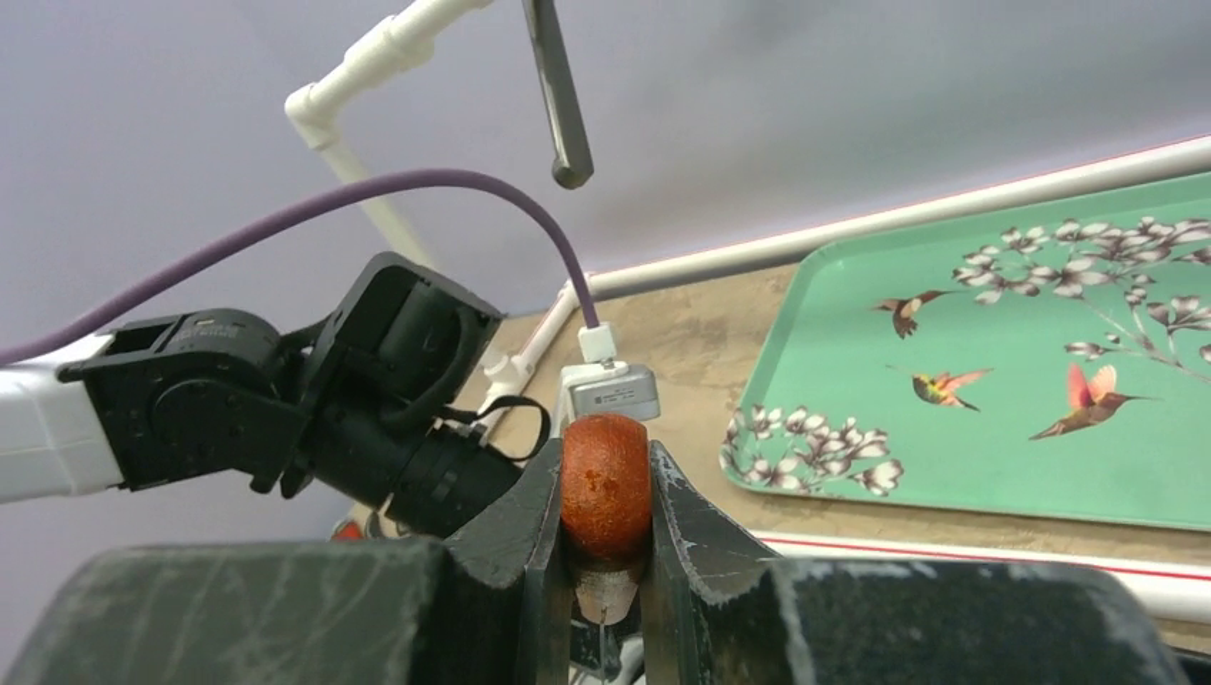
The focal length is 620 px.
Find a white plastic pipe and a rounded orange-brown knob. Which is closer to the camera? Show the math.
White plastic pipe: at (1171, 585), depth ~ 27.5 cm
Rounded orange-brown knob: at (607, 474), depth ~ 10.8 cm
Compare the depths: 10.8 < 27.5
Answer: rounded orange-brown knob
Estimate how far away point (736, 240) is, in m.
0.724
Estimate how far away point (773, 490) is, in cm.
44.4
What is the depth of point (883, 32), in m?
0.510
